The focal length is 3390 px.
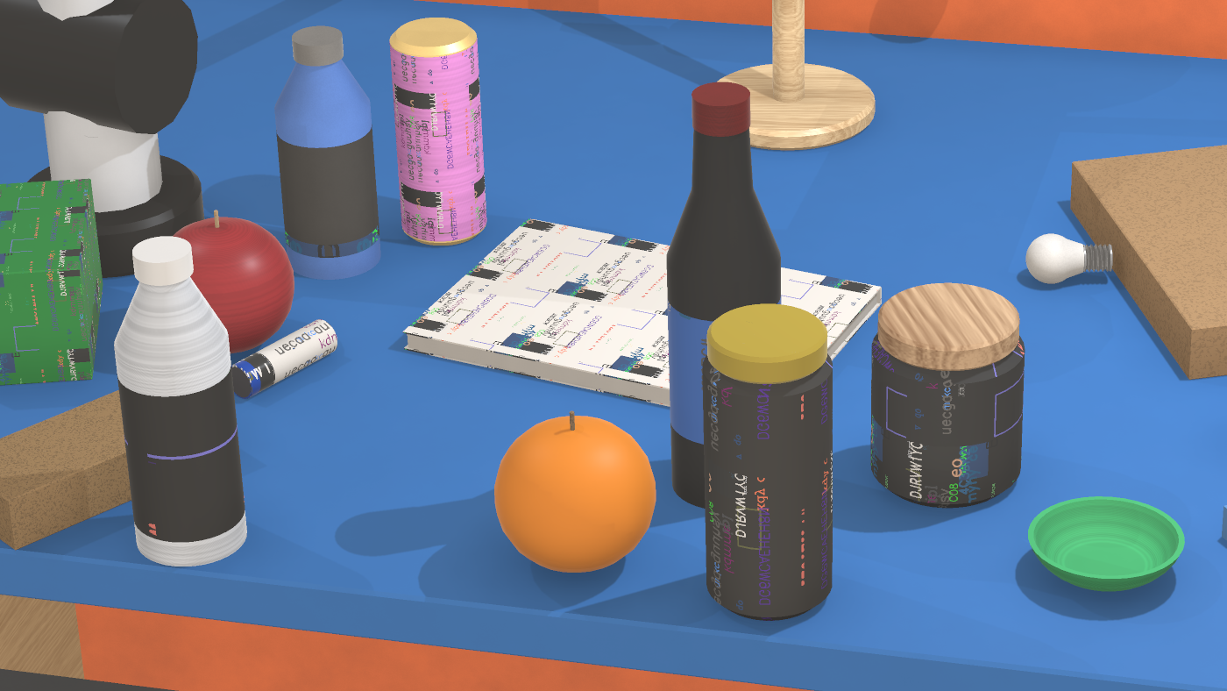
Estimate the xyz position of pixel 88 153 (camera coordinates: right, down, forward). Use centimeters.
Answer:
(-31.9, -11.6, 206.0)

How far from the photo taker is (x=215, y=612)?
5.869ft

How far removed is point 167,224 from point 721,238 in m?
0.47

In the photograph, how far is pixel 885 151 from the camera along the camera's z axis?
220.3cm

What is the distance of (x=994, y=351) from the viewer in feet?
5.81

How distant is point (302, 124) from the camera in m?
2.02

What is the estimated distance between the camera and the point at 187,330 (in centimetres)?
172.9

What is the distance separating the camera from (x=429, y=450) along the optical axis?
6.179ft

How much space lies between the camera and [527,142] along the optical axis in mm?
2231

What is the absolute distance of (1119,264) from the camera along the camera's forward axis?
203.2cm

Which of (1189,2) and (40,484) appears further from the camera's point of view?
(1189,2)

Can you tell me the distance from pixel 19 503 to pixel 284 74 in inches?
24.17

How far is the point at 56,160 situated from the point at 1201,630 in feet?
2.56

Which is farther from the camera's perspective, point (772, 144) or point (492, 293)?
point (772, 144)

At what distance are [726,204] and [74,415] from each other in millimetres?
390

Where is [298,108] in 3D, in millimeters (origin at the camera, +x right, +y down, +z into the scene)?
(-188, -141, 2020)

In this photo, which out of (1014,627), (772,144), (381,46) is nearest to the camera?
(1014,627)
